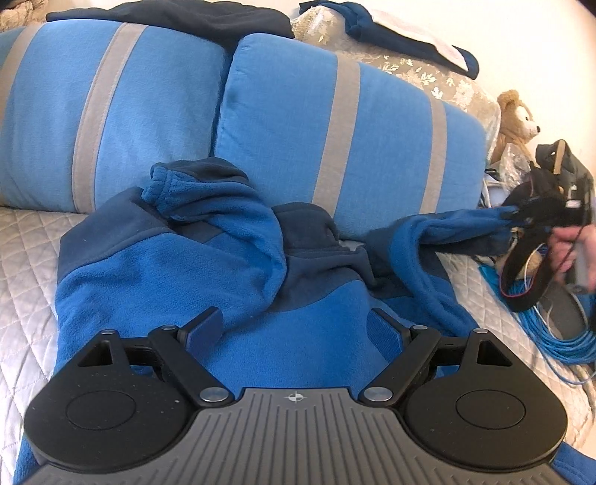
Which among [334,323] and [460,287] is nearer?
[334,323]

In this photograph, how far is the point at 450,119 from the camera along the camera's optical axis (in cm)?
42.2

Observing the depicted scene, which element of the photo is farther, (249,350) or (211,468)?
(249,350)

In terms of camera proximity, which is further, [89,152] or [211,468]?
[89,152]

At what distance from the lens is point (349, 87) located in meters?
0.362

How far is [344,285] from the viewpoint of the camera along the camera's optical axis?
0.278 m

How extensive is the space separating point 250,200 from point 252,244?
5.4 centimetres

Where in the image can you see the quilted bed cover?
(26, 261)

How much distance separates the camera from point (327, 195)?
0.398 m

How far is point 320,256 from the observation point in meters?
0.300

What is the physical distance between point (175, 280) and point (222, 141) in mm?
220

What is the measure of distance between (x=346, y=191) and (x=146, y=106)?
31.2 cm

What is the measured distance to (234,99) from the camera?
1.104ft

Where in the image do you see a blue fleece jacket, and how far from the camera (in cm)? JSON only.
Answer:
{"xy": [209, 276], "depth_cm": 23.9}

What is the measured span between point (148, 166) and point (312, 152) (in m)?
0.225

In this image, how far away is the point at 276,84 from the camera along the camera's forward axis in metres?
0.337

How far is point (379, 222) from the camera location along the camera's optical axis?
0.436 meters

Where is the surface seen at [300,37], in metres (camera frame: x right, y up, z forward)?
(0.009, 0.383, 0.395)

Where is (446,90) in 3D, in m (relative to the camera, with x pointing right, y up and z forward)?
(0.346, 0.362, 0.488)
